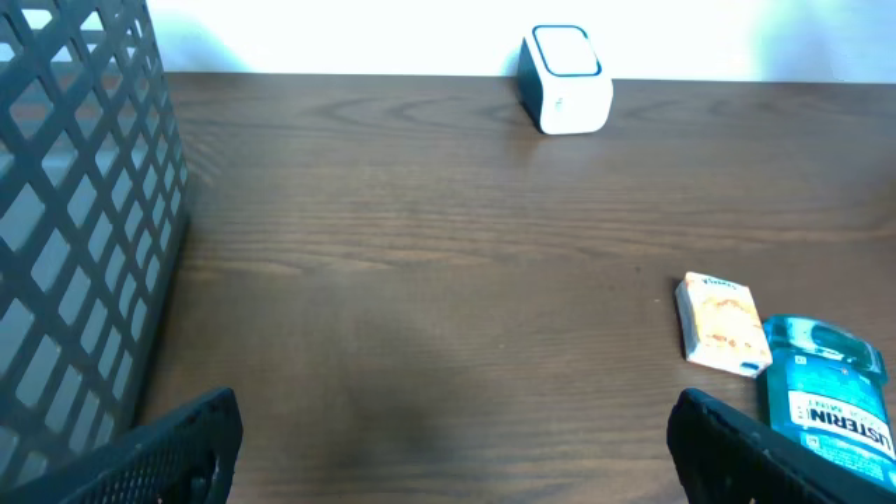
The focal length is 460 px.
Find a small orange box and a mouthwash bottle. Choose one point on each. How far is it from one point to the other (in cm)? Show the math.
Small orange box: at (723, 325), depth ≈ 33.4 cm
Mouthwash bottle: at (829, 399), depth ≈ 28.8 cm
Difference in the image plane ≈ 5.8 cm
Depth difference = 33.4 - 28.8 = 4.6 cm
Total distance = √(difference in the image plane² + depth difference²) = √(5.8² + 4.6²) = 7.4 cm
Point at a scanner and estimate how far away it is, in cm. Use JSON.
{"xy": [566, 80], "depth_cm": 49.4}
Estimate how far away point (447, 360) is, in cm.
32.2
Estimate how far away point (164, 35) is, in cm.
53.1
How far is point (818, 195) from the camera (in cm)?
50.7
